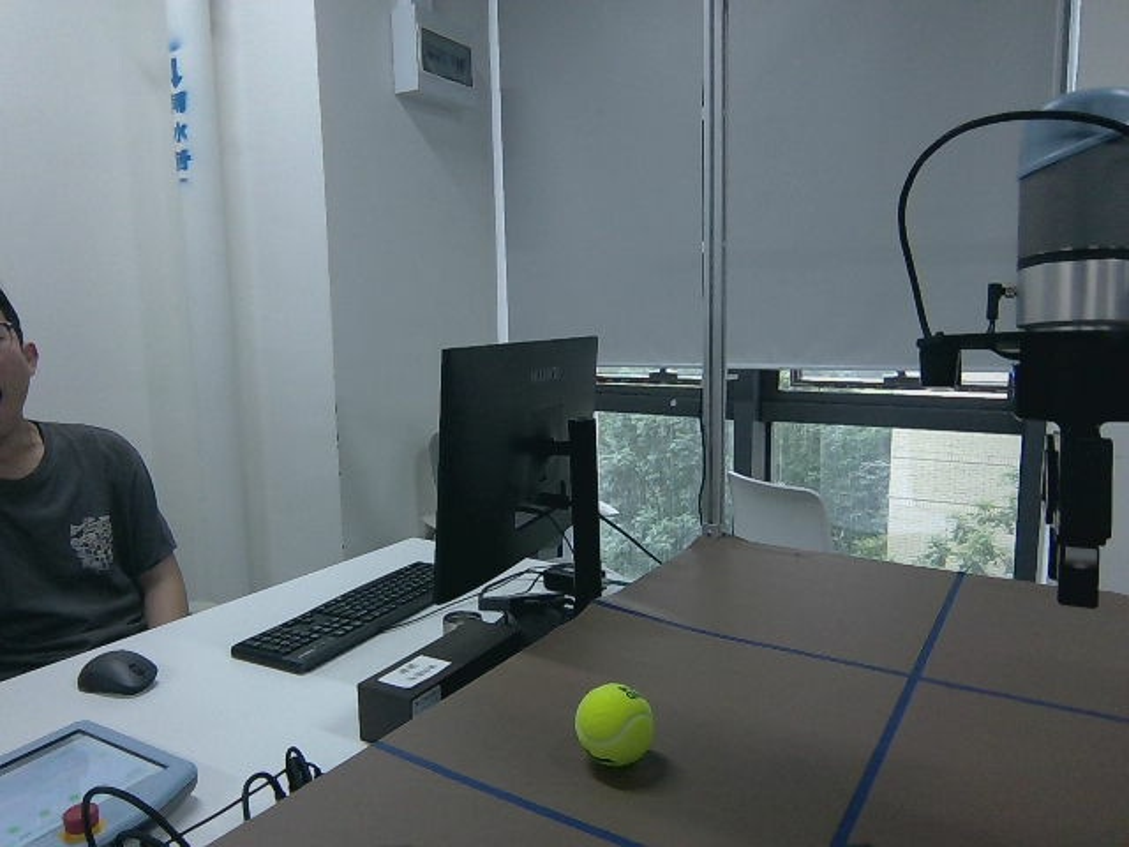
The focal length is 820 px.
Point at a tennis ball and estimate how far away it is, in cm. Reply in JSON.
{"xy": [613, 713], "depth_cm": 69.9}
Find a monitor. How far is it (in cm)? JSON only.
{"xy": [515, 480], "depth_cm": 115.6}
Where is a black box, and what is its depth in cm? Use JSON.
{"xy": [410, 687], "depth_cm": 94.5}
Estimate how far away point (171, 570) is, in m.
1.604
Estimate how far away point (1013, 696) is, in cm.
82.4
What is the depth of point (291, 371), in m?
2.406
